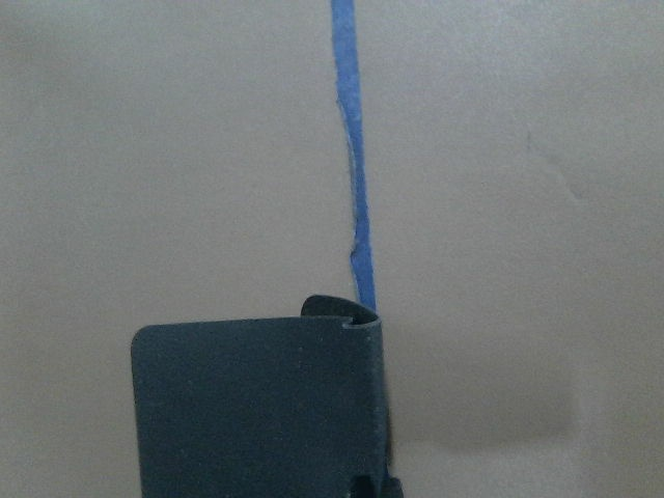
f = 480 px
Operator: camera to pixel x=118, y=225 distance pls
Robot: 222 millimetres
Operator: In this picture, how far from the camera is pixel x=365, y=396?
Robot: 172 millimetres
Operator: Please report the distance between the lens and pixel x=425, y=158.
Robot: 186 millimetres
Operator: i need the depth for pixel x=427, y=169
Robot: 186 millimetres
Operator: Which one's further back, pixel x=38, y=436 or pixel x=370, y=250?
Robot: pixel x=38, y=436
Operator: Where along the depth axis is pixel x=311, y=153, counting from the camera?
Robot: 199 millimetres
Operator: How far from pixel x=427, y=169 is pixel x=425, y=158?
Robot: 5 millimetres
